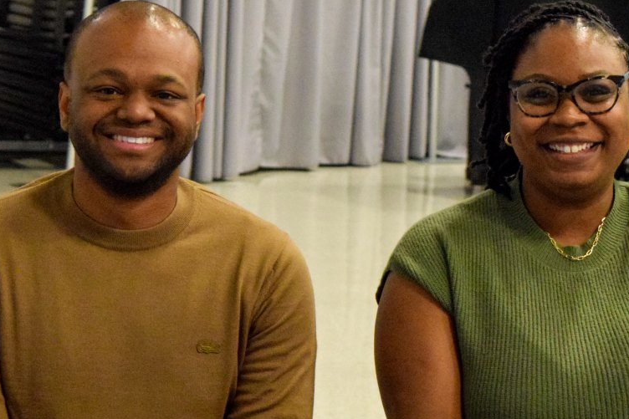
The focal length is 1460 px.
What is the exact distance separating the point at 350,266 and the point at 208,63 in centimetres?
206

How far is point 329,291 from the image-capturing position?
4.86m

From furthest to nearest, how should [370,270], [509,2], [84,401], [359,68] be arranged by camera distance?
[359,68], [509,2], [370,270], [84,401]

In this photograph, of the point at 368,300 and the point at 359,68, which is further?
the point at 359,68

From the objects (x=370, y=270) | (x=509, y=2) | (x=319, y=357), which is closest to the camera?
(x=319, y=357)

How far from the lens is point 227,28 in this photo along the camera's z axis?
709cm

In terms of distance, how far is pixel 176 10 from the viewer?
6.79 metres

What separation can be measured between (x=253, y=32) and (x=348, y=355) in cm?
351

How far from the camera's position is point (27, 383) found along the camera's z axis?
1830 millimetres

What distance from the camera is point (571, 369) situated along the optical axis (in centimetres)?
182

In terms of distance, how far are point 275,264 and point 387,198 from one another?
5.01 meters

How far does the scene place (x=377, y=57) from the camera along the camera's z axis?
799 centimetres

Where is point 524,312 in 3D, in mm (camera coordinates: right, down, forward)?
(268, 131, 1848)

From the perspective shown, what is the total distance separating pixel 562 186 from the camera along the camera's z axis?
190cm

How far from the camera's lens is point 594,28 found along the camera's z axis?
1927 millimetres

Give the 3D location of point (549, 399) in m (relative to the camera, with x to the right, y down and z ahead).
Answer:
(0.30, 0.24, 1.83)

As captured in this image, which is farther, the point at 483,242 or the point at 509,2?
the point at 509,2

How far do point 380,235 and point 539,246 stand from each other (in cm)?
404

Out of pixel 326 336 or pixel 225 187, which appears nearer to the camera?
pixel 326 336

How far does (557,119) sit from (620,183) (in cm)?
16

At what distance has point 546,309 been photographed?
184 cm

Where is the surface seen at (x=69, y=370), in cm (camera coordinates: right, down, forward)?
(-30, 20, 182)

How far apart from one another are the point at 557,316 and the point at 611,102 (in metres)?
0.29
